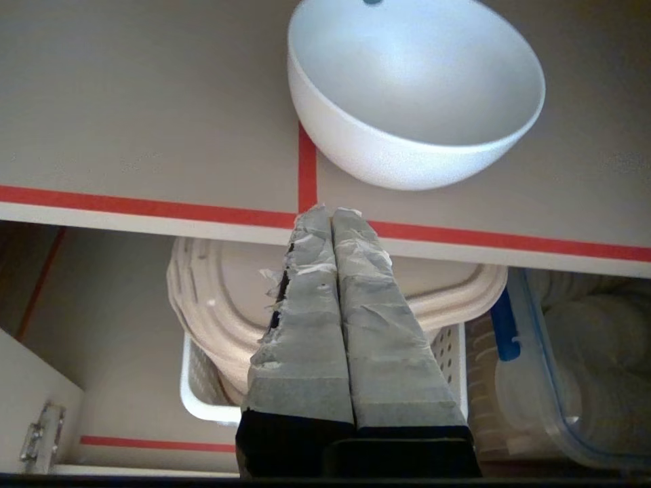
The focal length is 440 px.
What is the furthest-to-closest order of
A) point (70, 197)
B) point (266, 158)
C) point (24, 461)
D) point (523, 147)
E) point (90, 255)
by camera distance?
1. point (90, 255)
2. point (24, 461)
3. point (523, 147)
4. point (266, 158)
5. point (70, 197)

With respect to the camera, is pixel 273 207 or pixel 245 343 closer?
pixel 273 207

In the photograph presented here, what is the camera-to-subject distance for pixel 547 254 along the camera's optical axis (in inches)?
9.13

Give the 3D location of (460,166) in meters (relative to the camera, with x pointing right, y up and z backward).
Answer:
(0.057, 0.033, -0.191)

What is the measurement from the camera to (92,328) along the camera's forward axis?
54.1 cm

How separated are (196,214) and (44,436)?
0.355 m

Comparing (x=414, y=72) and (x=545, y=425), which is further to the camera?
(x=545, y=425)

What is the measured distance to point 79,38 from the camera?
227 millimetres

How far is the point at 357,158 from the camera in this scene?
0.614 ft

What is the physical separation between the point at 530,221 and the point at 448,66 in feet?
0.303

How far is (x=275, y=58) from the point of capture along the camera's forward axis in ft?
0.825

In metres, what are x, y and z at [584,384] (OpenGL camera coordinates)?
(0.250, -0.136, -0.439)

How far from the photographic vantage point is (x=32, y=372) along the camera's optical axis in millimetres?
380

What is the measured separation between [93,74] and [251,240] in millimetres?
119

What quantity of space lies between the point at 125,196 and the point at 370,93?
138 mm

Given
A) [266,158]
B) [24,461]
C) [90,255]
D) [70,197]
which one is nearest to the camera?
[70,197]

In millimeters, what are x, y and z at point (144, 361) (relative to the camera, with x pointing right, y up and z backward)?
(-228, -148, -537)

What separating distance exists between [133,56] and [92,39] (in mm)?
24

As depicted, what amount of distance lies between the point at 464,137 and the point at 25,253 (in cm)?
59.4

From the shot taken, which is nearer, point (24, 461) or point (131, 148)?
point (131, 148)

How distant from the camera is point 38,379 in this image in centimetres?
39.2

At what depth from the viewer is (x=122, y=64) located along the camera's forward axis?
22.6 centimetres

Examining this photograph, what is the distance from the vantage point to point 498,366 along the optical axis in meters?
0.469
